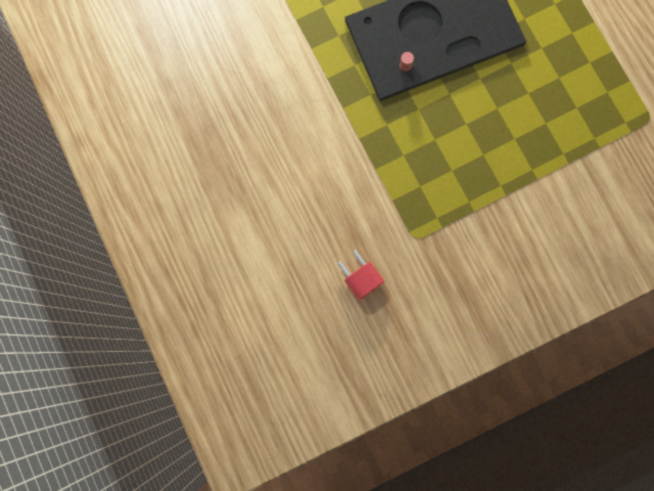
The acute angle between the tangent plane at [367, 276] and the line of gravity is 88 degrees.
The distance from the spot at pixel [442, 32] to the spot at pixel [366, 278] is 27 cm.
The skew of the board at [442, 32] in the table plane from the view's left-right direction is 22 degrees.
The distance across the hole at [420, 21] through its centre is 5 cm.
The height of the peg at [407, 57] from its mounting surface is 2 cm.
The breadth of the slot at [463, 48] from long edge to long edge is 2 cm.
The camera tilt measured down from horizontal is 82 degrees.
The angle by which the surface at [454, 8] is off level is 0 degrees.
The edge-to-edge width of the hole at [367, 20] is 1 cm.
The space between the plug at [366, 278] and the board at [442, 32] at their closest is 16 cm.
